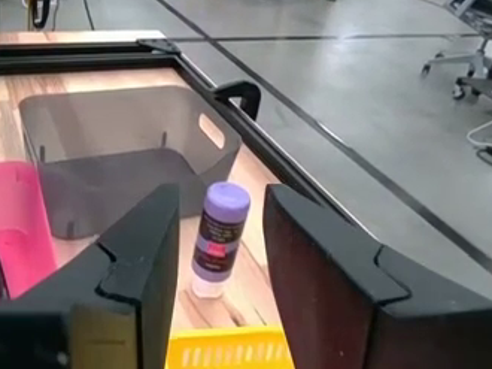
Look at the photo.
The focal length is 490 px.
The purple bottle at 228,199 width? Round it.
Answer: 3 cm
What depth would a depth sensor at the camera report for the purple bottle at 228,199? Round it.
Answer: 36 cm
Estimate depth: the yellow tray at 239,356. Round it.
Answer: 31 cm
